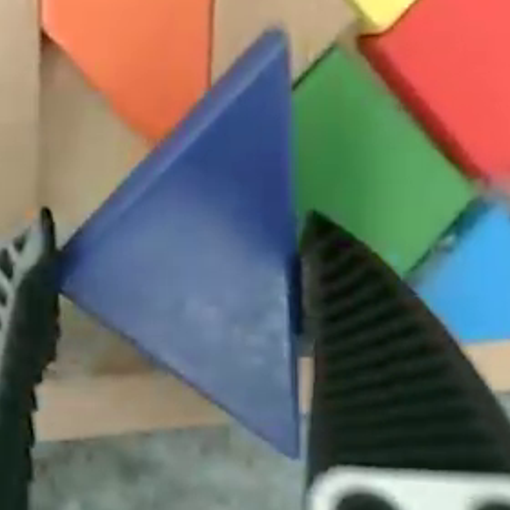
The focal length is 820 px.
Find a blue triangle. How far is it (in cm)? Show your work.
Location: (181, 263)
Edge pixels: (66, 245), (295, 243)
Size in pixels = sqrt((295 - 66)^2 + (245 - 243)^2) = 229 px
Real size ≈ 3.3 cm
Distance = focal length * real size / size in pixels = 820 * 3.3 / 229 = 11.8 cm
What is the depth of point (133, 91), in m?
0.123
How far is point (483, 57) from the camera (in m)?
0.136
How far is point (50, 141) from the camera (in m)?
0.125
